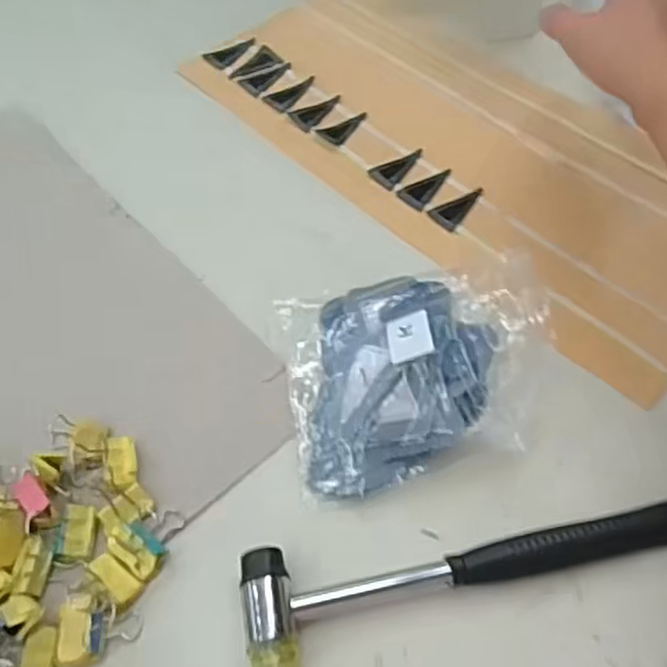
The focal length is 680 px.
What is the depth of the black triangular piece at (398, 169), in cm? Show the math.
Endpoints: (367, 174), (422, 152)
True size ≈ 4.5 cm
Size in the image = √((422 - 367)² + (174 - 152)²) = 59 px
Distance = focal length · true size / size in the image = 680 · 4.5 / 59 = 51.9 cm
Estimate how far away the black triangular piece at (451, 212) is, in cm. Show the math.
Endpoints: (427, 215), (483, 191)
True size ≈ 4.4 cm
Size in the image = √((483 - 427)² + (215 - 191)²) = 61 px
Distance = focal length · true size / size in the image = 680 · 4.4 / 61 = 49.0 cm
